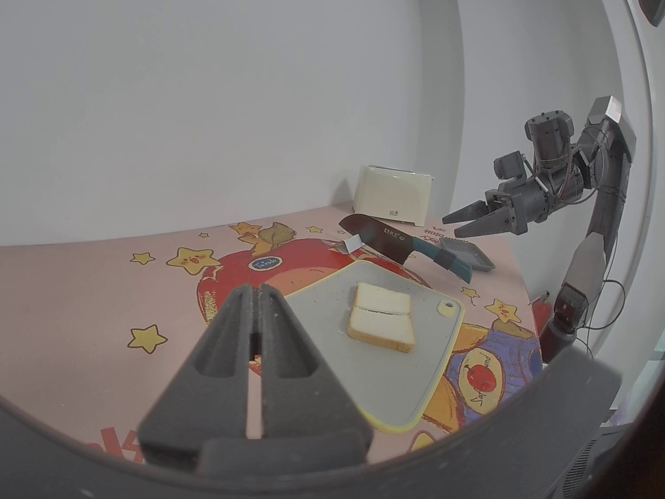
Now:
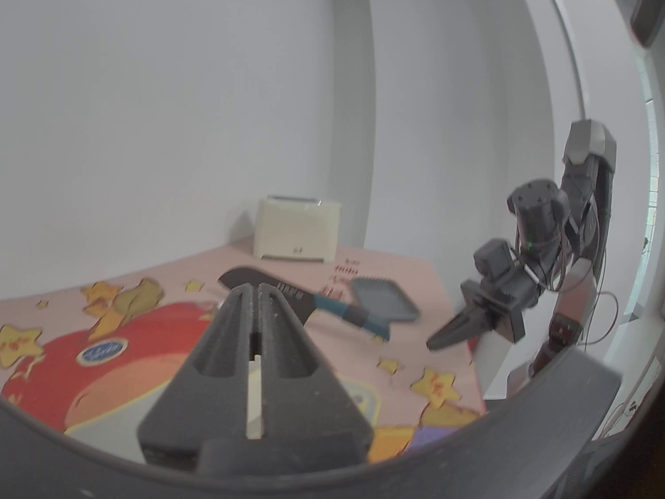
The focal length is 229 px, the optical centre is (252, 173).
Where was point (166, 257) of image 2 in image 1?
[287, 208]
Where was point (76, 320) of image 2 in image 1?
[237, 244]
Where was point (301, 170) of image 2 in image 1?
[392, 146]
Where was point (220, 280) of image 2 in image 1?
[340, 224]
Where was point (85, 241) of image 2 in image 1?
[235, 189]
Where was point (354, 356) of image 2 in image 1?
[444, 282]
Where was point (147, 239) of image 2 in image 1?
[276, 192]
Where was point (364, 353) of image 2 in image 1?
[452, 282]
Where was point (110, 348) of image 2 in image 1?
[271, 261]
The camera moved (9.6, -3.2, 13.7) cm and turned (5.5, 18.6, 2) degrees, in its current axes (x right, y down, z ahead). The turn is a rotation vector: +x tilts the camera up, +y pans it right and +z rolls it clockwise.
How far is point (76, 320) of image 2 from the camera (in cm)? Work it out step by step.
Match in image 1: (237, 244)
Lens distortion: too large to triangulate
Depth ≈ 24.3 cm
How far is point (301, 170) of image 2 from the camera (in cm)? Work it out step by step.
Match in image 1: (392, 146)
Lens distortion: too large to triangulate
Depth ≈ 106.5 cm
